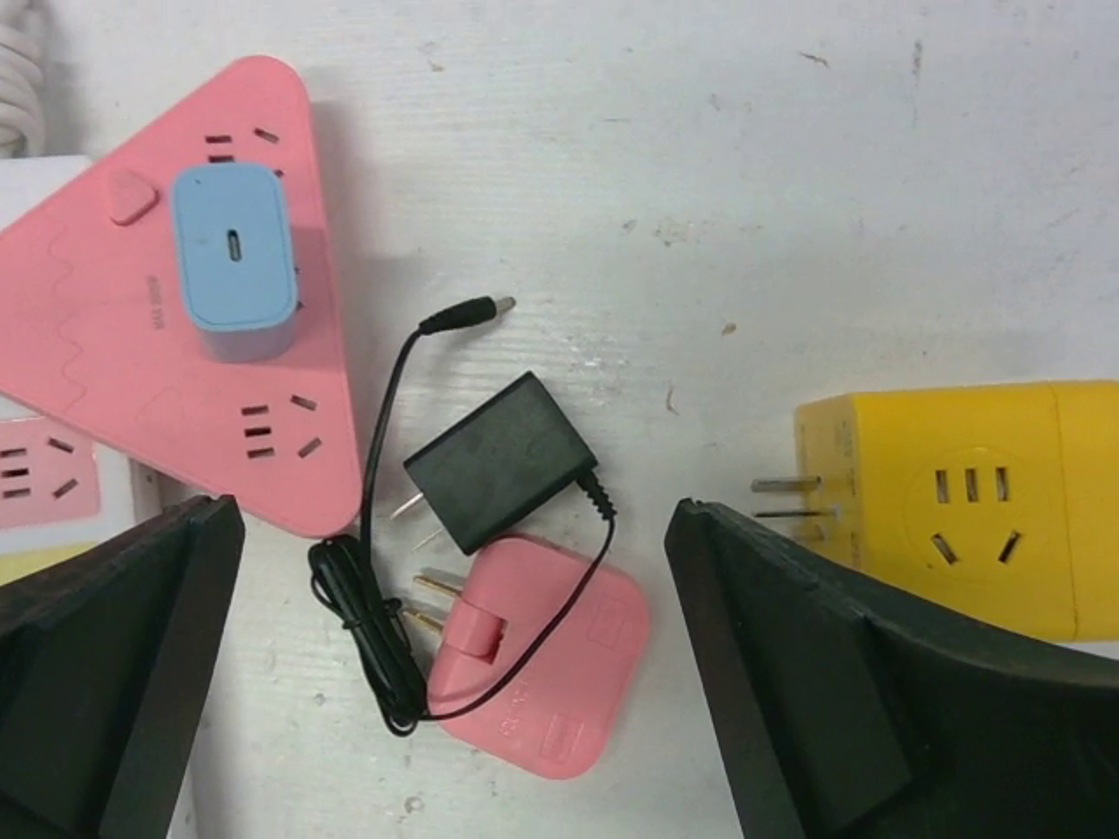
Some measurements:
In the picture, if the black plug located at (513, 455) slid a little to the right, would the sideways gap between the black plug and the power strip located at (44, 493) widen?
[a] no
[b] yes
b
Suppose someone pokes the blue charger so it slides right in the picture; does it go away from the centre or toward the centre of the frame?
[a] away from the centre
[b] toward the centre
b
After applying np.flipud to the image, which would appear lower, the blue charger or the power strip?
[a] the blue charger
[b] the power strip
a
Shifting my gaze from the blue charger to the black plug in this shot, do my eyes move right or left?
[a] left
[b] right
b
